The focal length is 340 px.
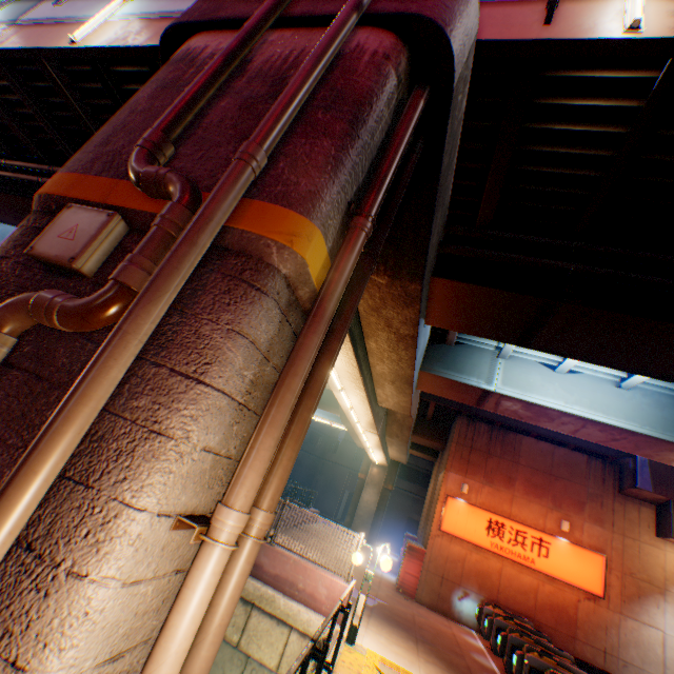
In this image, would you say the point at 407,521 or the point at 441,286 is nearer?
the point at 441,286

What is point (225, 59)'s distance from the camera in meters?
3.51

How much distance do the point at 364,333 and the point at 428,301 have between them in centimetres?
181

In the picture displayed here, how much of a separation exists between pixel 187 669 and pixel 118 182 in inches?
158

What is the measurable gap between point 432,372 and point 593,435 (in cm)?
570

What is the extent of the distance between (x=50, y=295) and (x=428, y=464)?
42.7 m

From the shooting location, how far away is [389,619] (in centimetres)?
1099

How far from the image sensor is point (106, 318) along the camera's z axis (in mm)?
2238

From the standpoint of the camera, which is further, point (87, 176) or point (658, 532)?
point (658, 532)

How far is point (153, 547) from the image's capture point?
2.04 meters

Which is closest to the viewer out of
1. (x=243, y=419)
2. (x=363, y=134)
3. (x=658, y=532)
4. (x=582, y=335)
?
(x=243, y=419)

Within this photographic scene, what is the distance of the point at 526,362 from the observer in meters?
11.4

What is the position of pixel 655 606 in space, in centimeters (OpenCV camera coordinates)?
(1294, 1093, 1369)

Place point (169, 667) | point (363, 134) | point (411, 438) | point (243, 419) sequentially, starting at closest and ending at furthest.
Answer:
point (169, 667), point (243, 419), point (363, 134), point (411, 438)

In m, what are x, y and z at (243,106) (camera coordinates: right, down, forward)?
(-0.97, -2.39, 3.50)

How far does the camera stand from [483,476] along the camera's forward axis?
662 inches

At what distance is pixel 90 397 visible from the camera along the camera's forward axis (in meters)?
1.89

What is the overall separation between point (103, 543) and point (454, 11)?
5.85 m

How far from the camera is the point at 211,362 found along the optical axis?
230 cm

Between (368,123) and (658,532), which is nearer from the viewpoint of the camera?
(368,123)

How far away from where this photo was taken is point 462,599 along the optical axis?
14.8 metres

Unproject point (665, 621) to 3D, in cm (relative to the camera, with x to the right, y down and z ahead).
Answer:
(1308, 1136, 1344)

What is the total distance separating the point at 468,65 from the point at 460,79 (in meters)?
0.54
